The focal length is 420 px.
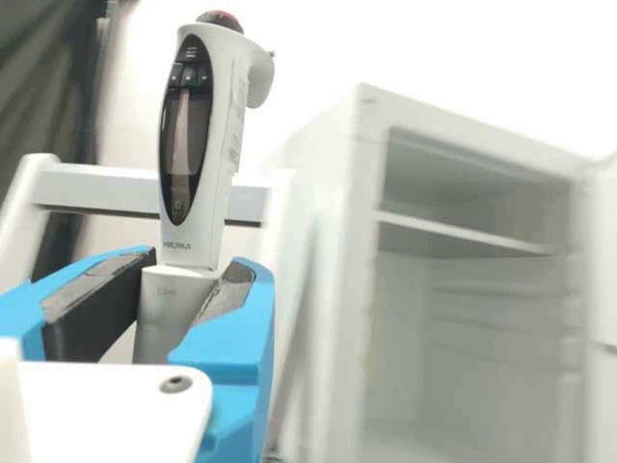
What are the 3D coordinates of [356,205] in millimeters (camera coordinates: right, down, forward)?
(40, -23, 385)

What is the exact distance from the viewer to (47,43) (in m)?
1.22

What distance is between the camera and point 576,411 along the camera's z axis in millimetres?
462

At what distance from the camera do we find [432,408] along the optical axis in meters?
0.66

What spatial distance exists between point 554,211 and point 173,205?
0.51 meters

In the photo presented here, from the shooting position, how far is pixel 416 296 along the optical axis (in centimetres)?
70.1

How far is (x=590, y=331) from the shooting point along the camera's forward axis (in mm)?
461

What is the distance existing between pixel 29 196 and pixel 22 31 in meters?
0.99

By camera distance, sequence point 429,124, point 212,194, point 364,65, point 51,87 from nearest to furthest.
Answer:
point 212,194 < point 429,124 < point 364,65 < point 51,87

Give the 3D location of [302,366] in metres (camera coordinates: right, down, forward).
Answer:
(-0.010, 0.133, 0.415)

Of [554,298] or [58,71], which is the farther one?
[58,71]

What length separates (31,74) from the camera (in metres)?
1.20

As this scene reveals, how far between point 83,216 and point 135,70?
0.51 meters

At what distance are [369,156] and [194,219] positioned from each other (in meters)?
0.29

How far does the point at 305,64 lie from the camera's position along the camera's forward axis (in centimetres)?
101.4

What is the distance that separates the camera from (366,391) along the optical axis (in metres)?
0.66

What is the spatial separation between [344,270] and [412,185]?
0.24m

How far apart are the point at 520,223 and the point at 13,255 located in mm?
581

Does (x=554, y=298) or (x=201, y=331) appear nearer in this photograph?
(x=201, y=331)

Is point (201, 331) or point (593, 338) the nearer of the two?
point (201, 331)

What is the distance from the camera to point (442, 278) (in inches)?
26.82

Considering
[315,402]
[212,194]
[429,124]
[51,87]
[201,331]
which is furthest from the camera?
[51,87]

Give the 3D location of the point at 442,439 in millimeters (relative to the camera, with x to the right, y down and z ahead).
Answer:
(187, 300, 610)
